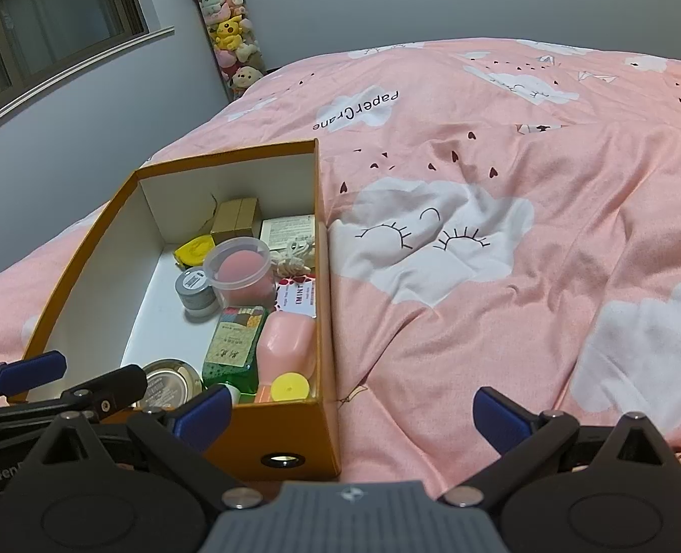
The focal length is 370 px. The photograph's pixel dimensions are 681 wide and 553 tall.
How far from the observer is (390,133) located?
1.865 ft

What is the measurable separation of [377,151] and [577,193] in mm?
276

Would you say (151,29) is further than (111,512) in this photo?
Yes

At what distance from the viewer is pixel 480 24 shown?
1565mm

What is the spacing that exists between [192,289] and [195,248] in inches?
3.21

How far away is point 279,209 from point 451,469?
0.322 m

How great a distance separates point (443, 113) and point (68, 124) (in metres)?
1.436

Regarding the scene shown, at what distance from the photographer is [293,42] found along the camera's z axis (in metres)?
1.875

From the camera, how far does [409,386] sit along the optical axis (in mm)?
266

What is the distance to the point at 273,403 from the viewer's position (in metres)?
0.166

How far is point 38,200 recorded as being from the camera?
1052 millimetres

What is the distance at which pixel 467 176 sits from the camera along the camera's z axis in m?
0.404

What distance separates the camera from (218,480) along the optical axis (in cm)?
5.9

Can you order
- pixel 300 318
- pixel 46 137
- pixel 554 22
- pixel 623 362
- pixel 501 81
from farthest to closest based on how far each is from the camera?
pixel 554 22
pixel 46 137
pixel 501 81
pixel 300 318
pixel 623 362

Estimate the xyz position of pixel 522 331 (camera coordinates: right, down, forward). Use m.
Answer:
(0.141, 0.042, 0.267)

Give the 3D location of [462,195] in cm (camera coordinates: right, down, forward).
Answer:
(13.7, -9.3, 40.4)

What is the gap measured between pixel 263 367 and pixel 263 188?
0.700 feet

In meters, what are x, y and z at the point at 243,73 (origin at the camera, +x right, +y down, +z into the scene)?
(-0.577, -1.205, 1.950)

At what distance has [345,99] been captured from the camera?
2.156 feet

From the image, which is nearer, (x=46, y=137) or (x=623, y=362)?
(x=623, y=362)

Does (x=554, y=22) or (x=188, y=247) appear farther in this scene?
(x=554, y=22)

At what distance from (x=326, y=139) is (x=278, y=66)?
1.777 meters

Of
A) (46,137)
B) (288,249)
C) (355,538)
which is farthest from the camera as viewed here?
(46,137)
